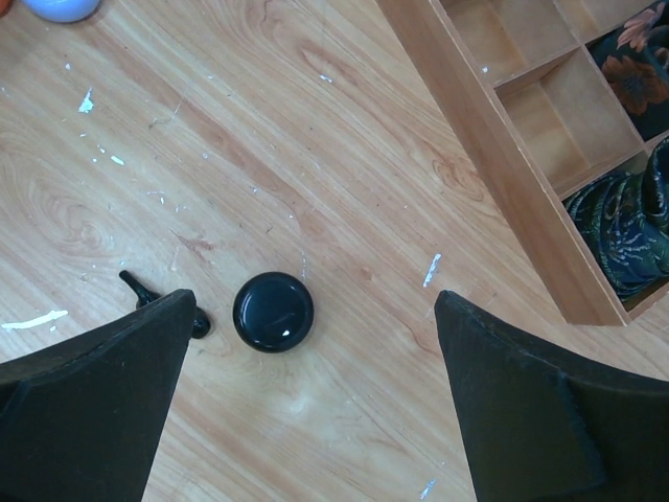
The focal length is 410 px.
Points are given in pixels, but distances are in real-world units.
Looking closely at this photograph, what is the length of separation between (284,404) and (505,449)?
0.182 m

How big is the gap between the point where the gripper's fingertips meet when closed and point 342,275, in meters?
0.125

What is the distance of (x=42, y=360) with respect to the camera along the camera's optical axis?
8.3cm

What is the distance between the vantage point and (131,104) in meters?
0.264

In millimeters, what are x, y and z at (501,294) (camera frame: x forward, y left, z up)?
(292, -122, -33)

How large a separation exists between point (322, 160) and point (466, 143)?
4.27 inches

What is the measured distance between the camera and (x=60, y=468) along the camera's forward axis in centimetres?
7.7

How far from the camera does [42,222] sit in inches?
9.58

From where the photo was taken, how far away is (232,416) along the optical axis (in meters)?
0.247

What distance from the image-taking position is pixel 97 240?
24.8 cm

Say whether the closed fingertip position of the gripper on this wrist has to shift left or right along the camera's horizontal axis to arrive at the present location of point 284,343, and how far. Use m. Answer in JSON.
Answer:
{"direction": "left", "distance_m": 0.021}

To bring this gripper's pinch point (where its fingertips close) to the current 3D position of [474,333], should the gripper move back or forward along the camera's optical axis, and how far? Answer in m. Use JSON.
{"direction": "back", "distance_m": 0.037}

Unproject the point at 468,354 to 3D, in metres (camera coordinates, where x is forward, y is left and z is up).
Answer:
(0.117, -0.039, -0.030)

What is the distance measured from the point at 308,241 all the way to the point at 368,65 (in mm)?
141

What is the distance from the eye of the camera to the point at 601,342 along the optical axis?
0.302 m

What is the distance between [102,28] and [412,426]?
13.16 inches

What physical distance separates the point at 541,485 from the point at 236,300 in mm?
191

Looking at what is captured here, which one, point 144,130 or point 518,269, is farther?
point 518,269

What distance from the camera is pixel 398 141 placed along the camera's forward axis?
29.6 centimetres

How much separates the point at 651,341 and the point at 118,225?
393 millimetres

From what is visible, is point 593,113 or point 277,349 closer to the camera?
point 277,349

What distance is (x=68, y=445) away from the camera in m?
0.079

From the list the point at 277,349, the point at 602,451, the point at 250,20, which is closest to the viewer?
the point at 602,451

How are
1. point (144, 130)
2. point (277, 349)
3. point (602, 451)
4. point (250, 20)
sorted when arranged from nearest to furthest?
1. point (602, 451)
2. point (277, 349)
3. point (144, 130)
4. point (250, 20)

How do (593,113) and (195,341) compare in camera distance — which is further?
(593,113)

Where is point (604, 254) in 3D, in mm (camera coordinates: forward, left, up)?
(258, -175, -4)

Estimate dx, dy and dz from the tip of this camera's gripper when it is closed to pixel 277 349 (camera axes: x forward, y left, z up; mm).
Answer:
(91, 25, -40)
